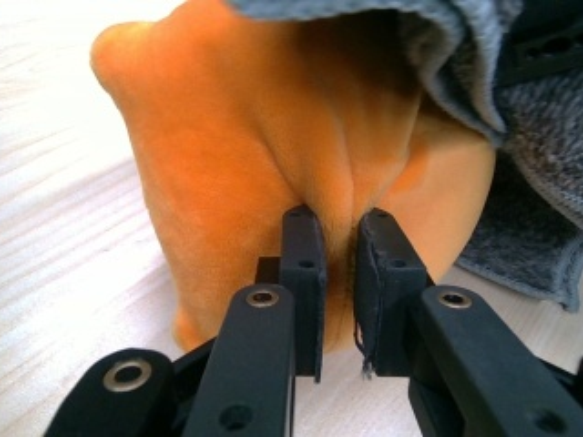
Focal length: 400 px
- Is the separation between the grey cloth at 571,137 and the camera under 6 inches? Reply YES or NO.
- YES
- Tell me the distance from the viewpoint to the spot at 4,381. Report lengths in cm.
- 14 centimeters
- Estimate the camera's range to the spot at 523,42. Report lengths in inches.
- 4 inches
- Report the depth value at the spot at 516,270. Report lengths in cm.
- 19 centimeters
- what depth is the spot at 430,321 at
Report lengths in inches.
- 3 inches
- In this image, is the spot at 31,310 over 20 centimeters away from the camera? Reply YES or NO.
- NO
